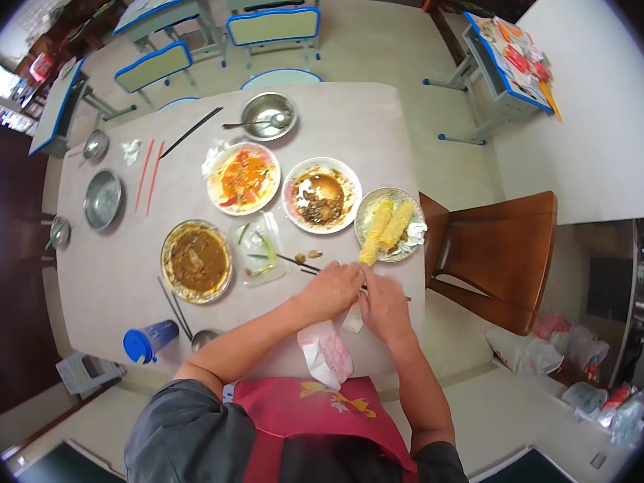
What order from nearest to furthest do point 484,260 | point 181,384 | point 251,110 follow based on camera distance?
point 181,384
point 251,110
point 484,260

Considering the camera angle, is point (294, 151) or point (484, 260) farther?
point (484, 260)

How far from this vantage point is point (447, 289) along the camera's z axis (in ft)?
2.74

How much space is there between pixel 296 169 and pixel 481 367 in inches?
73.92

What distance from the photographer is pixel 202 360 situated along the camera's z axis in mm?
342

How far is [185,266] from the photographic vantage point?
1.947ft

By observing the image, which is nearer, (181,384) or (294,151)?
(181,384)

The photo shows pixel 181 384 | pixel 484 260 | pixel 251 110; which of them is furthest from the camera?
pixel 484 260

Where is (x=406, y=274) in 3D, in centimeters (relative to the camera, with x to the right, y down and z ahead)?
(22.0, 8.6, 61.6)

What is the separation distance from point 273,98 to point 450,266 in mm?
837

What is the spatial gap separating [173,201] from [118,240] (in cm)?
24.5

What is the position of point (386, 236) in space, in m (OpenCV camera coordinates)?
(0.143, -0.012, 0.534)

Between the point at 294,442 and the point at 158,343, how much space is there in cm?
45.9

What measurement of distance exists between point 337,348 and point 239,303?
0.28m

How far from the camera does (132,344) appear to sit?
416 millimetres

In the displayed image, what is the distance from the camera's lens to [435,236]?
1.01 meters

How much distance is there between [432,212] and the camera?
1.04 m

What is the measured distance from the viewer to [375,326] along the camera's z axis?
1.325 feet

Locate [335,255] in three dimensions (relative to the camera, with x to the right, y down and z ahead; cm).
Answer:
(3.5, 3.6, 62.2)

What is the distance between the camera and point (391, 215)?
23.25 inches

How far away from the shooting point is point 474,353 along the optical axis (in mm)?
1405

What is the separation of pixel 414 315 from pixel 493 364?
1441mm

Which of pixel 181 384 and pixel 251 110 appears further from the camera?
pixel 251 110
